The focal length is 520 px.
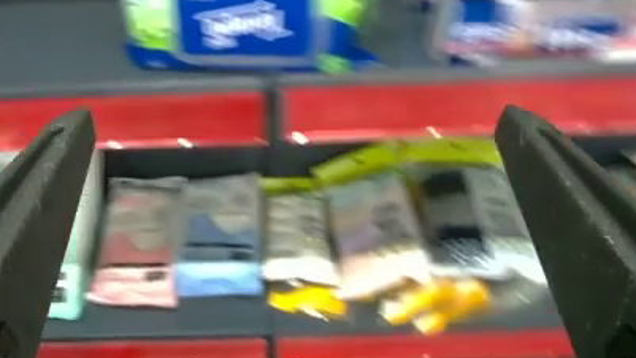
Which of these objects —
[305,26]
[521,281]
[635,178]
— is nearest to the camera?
[305,26]

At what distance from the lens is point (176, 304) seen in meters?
0.70

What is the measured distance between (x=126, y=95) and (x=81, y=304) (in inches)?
16.71

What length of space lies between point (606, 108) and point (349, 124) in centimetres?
19.4

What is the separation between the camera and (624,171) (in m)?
0.90

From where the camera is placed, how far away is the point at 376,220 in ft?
2.43

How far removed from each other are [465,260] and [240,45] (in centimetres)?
42.8

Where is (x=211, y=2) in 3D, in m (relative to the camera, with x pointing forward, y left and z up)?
(0.347, 0.074, 0.121)

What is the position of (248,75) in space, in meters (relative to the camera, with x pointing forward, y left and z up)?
(0.389, 0.054, 0.078)

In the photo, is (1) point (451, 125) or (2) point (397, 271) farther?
(2) point (397, 271)

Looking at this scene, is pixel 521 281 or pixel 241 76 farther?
pixel 521 281

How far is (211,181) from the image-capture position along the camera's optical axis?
80.2 cm

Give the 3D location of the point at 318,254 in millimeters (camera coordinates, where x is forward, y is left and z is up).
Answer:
(739, 4, -104)

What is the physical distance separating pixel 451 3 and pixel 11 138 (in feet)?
1.12

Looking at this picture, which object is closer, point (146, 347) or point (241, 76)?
point (241, 76)

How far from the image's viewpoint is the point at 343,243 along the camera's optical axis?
0.75m

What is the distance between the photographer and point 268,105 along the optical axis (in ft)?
1.28

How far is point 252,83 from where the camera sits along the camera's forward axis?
1.259 ft

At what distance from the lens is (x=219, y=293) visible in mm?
720

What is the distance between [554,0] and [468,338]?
458mm

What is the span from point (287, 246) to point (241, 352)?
0.15 metres

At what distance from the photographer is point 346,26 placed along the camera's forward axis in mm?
368

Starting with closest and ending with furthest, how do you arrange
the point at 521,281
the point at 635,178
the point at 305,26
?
1. the point at 305,26
2. the point at 521,281
3. the point at 635,178
